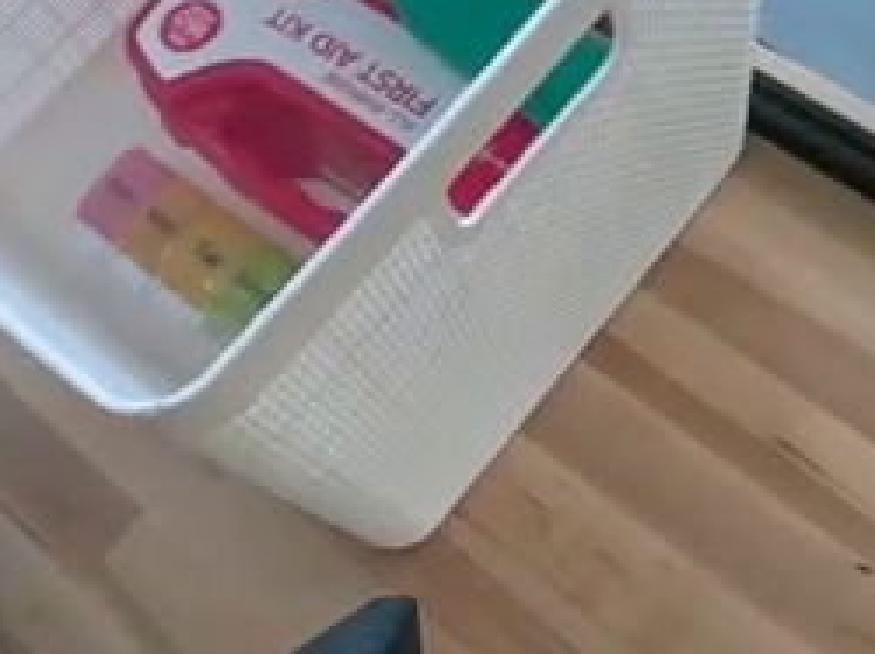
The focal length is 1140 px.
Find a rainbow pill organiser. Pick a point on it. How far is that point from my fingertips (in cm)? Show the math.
Where the fingertips would meet: at (721, 631), depth ≈ 10.9 cm
Rainbow pill organiser: at (187, 246), depth ≈ 54.7 cm
Ahead = object depth - fingertip depth = 54.7 - 10.9 = 43.8 cm
Right of the fingertips ≈ -21.4 cm
Down from the fingertips ≈ -11.0 cm
Straight-line distance = √(ahead² + right² + down²) = √(43.8² + (-21.4)² + (-11.0)²) = 50.0 cm
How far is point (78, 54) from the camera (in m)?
0.604
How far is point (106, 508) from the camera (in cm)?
52.6
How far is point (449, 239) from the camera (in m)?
0.350
